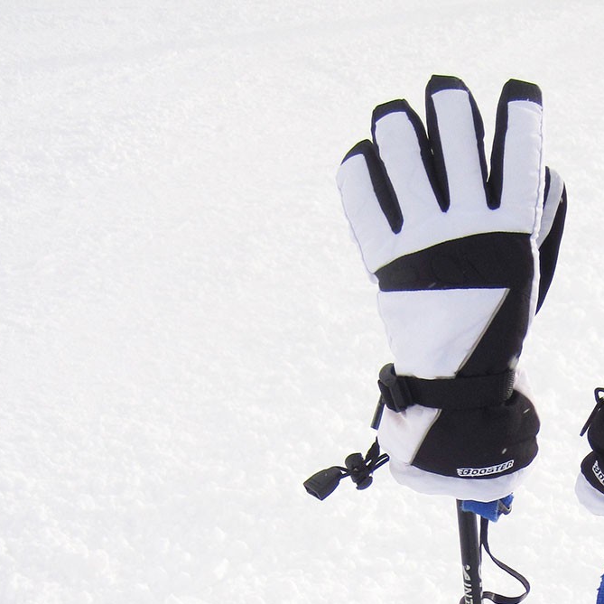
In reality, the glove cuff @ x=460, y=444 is 10.1cm wide.
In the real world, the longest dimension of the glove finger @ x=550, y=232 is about 9.1cm.
